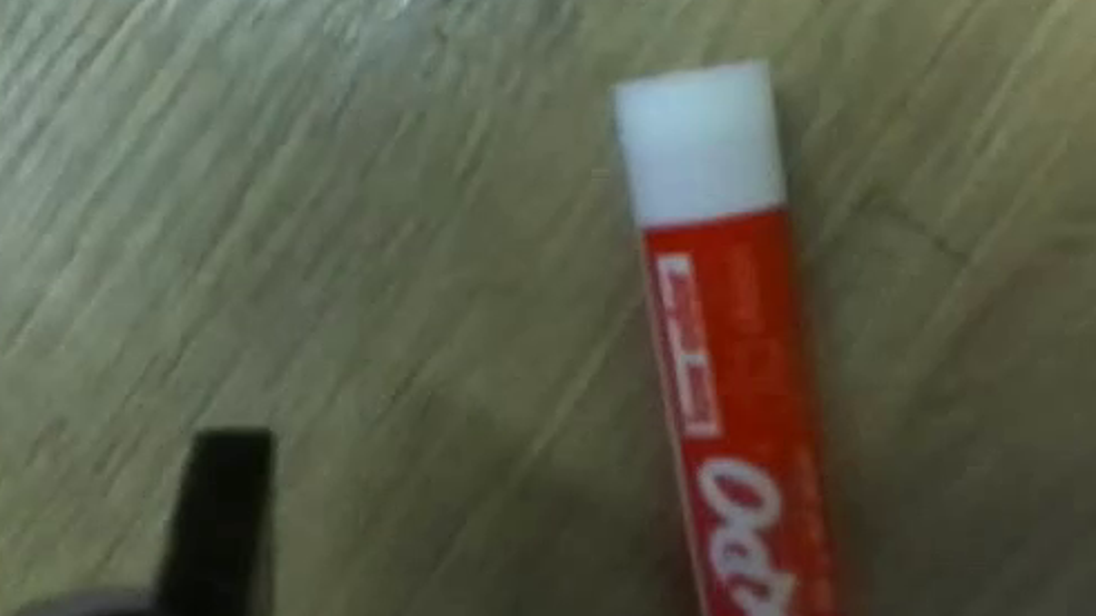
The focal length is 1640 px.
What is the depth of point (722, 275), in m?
0.185
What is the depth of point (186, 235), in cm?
20.3
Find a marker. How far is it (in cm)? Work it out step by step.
Position in the image: (690, 121)
Endpoints: (676, 469), (818, 448)
Apparent size = sqrt((818 - 676)^2 + (469 - 448)^2) = 144 px
True size ≈ 1.6 cm
Distance = focal length * true size / apparent size = 1640 * 1.6 / 144 = 18.2 cm
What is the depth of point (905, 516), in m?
0.204
